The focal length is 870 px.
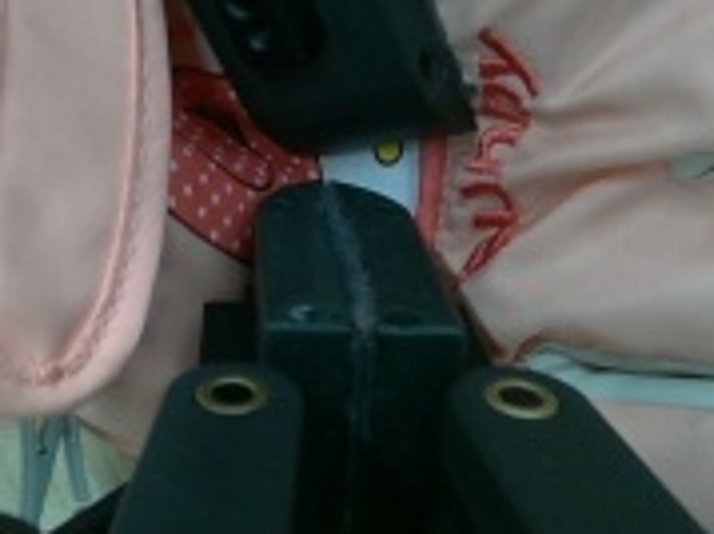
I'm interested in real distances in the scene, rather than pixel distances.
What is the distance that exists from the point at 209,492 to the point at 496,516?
0.065 feet

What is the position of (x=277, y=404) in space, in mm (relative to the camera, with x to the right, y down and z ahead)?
(-6, 11, 69)

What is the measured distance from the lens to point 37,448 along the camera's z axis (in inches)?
3.93

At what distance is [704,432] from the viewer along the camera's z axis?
113 millimetres

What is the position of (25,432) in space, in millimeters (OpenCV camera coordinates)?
(-40, 20, 103)

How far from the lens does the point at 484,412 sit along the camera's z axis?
7.0 centimetres

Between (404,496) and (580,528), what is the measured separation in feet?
0.082

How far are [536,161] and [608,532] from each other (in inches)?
2.49

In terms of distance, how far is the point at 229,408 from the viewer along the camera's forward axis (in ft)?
0.225

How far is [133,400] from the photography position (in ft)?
0.320

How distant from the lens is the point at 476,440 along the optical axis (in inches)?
2.65

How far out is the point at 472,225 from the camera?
0.383 ft

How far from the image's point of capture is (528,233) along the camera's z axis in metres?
0.117

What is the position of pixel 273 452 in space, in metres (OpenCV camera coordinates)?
(-0.006, 0.013, 0.064)

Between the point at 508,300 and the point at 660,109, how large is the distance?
30 mm

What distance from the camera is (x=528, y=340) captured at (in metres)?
0.114

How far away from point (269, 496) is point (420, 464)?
24mm

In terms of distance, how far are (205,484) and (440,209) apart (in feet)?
0.194
